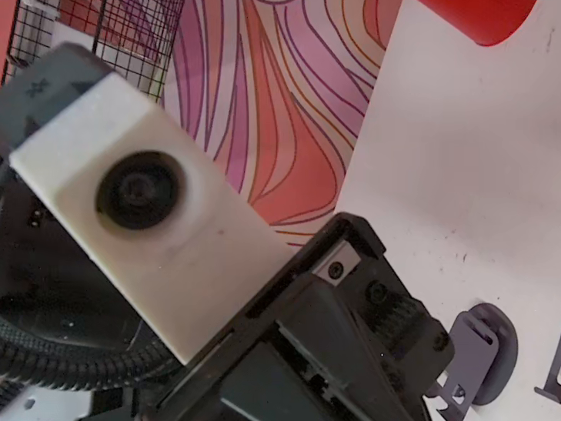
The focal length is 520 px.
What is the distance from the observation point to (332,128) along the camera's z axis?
830 millimetres

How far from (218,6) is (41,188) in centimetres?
66.6

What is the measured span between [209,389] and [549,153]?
378mm

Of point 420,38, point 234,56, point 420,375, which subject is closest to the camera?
point 420,375

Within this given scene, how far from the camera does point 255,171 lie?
817 mm

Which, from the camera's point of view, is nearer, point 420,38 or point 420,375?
point 420,375

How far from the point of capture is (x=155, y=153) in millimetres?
146

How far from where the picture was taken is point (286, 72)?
2.614 ft

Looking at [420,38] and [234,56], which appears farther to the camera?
[234,56]

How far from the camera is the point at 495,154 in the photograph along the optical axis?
0.492 metres

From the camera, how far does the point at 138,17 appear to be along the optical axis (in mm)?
717

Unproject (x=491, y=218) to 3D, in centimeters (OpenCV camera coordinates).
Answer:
(20.0, 0.5, 47.3)

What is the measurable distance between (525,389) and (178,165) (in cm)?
35.1

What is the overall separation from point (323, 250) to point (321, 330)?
44 millimetres

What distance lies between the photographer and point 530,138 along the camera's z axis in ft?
1.486

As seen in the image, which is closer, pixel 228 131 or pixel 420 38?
pixel 420 38

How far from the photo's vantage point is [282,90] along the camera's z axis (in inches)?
31.52

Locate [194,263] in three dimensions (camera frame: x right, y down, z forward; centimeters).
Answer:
(-2.4, 1.6, 16.7)

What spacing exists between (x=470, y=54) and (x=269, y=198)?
0.366 meters

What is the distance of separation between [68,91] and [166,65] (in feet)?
2.011

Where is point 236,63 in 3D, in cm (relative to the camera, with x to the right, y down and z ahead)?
(-4.7, -17.6, 77.8)

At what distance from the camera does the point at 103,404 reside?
308 mm

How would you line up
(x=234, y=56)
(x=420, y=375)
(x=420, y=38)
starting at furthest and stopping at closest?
1. (x=234, y=56)
2. (x=420, y=38)
3. (x=420, y=375)
